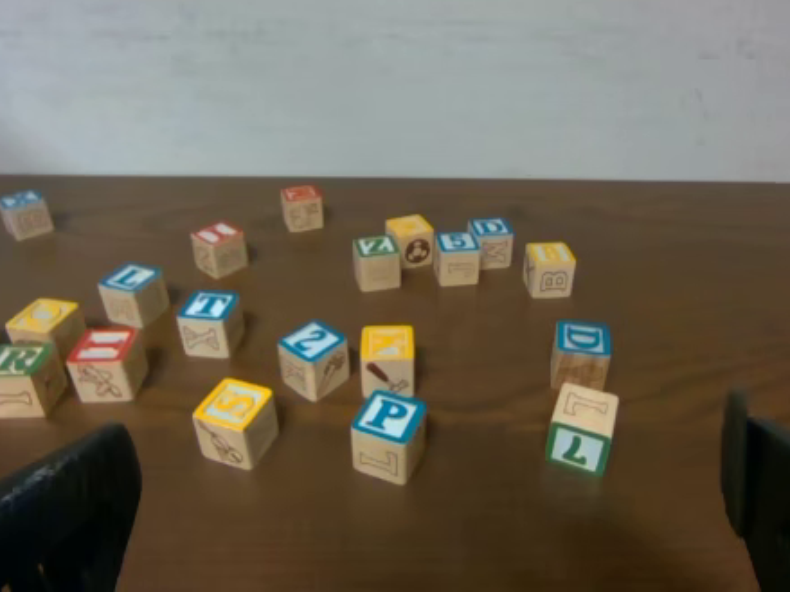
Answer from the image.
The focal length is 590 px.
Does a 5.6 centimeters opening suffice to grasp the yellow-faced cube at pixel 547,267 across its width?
Yes
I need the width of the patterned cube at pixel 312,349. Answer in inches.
1.7 inches
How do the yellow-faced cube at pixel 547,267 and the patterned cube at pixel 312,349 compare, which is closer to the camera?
The patterned cube
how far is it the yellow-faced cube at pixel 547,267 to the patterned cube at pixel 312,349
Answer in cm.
18.5 centimeters
